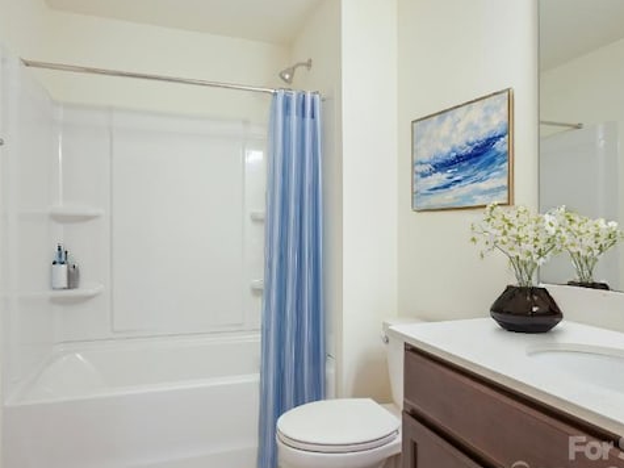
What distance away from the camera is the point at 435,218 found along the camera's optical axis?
1.85 m

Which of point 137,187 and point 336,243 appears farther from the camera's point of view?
point 137,187

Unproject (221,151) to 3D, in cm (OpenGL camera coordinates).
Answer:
(-65, 58, -271)

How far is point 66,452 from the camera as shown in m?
1.68

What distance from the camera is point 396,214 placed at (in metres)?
2.10

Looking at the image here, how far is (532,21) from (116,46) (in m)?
2.31

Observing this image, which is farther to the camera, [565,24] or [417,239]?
[417,239]

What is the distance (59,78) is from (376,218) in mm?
2126

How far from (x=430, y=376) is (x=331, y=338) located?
1052 millimetres

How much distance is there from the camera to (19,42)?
1.78 metres

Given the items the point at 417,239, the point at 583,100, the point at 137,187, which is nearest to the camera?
the point at 583,100

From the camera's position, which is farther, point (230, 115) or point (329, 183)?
point (230, 115)

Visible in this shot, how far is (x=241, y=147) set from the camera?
2.76 m

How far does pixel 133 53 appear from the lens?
8.05ft

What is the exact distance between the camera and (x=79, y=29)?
2323 mm

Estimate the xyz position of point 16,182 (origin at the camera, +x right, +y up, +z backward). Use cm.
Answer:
(-141, 25, -175)

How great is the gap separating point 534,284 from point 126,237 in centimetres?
228

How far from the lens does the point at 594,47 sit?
1269 millimetres

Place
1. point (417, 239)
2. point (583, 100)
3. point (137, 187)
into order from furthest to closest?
point (137, 187) > point (417, 239) > point (583, 100)

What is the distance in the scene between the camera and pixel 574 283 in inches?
51.4

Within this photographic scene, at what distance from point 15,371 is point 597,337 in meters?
2.25

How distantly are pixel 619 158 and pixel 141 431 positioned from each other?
84.6 inches

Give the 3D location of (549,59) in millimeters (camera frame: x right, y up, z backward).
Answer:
(795, 587, -1368)
